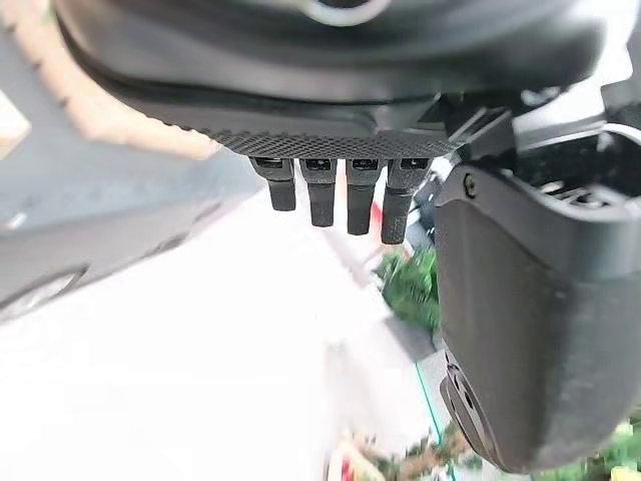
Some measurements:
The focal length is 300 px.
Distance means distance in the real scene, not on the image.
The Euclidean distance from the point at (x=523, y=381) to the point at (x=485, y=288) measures 2.2 centimetres.
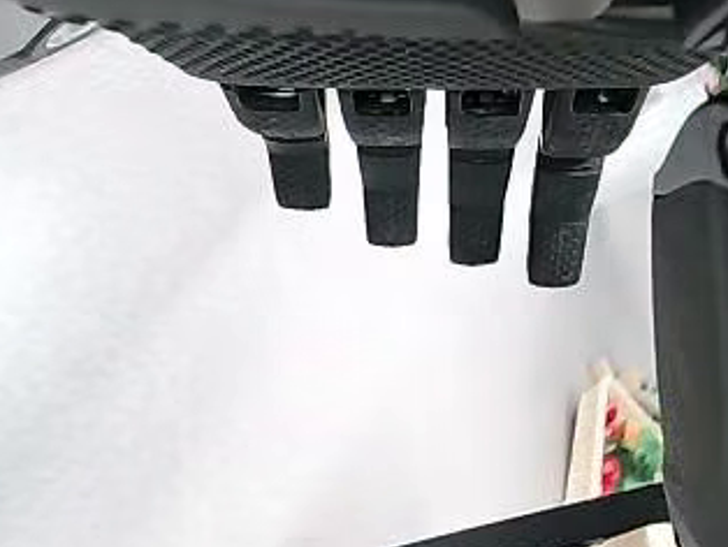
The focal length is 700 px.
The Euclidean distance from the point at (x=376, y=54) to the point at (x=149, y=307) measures 63.7 centimetres.
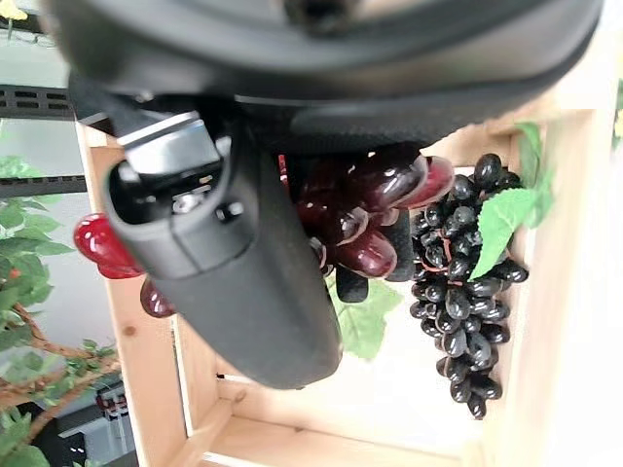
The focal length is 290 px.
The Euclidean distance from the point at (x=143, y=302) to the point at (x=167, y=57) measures 9.9 centimetres.
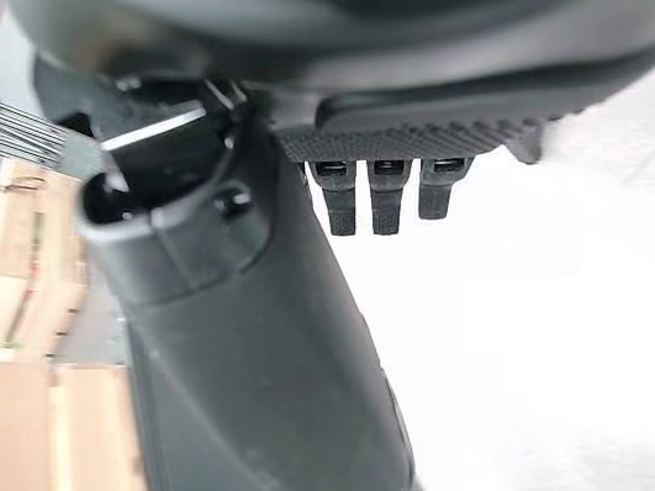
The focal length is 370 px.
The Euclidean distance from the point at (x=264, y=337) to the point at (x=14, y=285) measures 84.4 centimetres.
